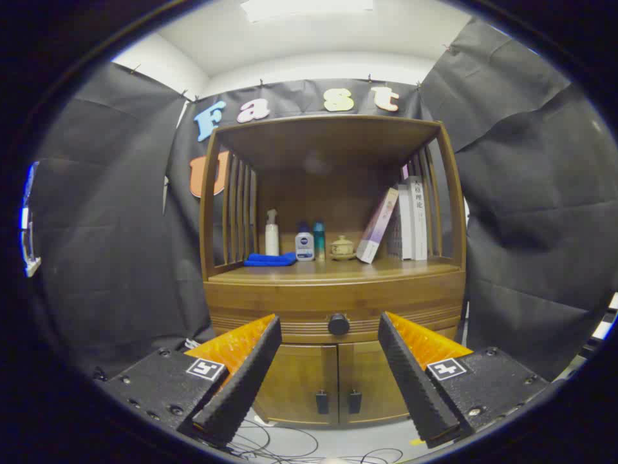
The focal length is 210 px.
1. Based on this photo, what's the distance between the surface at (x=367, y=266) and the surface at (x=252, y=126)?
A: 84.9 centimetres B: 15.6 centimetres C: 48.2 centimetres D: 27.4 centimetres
C
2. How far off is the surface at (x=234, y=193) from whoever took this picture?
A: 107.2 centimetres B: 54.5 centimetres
B
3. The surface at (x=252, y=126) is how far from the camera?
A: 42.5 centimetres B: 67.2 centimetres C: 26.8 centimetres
A
